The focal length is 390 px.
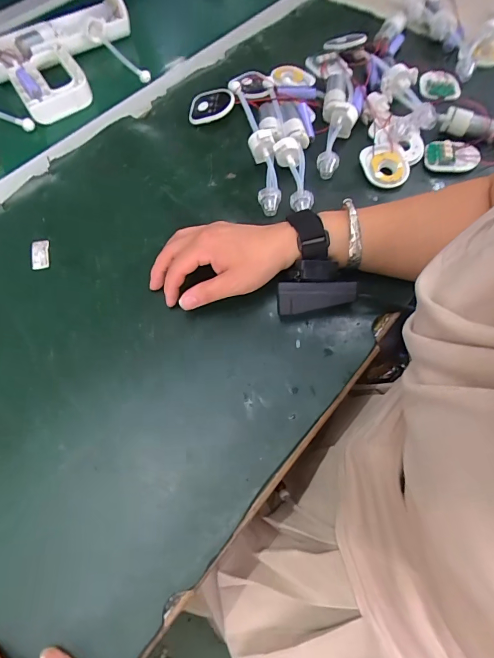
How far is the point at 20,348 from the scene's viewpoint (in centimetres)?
35.3

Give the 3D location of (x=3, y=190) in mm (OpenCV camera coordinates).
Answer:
(-272, -155, 435)

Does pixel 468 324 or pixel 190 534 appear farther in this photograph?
pixel 190 534

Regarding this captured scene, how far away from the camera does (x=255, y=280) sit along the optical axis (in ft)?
1.109

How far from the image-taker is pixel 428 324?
0.222 m

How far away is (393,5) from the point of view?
29.33 inches

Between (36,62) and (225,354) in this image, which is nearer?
(225,354)

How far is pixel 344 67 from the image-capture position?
550 millimetres

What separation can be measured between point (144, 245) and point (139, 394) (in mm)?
163

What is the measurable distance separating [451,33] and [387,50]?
3.79 inches

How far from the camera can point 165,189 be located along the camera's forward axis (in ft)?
1.420

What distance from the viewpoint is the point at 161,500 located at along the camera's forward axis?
0.289m

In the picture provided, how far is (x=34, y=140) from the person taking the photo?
0.501 meters

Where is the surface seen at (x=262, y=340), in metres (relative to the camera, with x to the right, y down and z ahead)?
(0.014, 0.011, 0.355)

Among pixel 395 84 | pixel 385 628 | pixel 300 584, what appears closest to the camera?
pixel 385 628

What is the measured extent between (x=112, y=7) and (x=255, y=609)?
0.818 m

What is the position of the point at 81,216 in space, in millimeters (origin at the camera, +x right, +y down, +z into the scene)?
(-181, -123, 425)

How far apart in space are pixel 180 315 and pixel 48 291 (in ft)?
0.442

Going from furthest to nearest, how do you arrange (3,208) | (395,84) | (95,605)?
(395,84) > (3,208) > (95,605)

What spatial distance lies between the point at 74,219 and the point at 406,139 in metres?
0.386

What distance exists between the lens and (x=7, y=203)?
42.2 centimetres

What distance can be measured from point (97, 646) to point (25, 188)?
42.6 cm
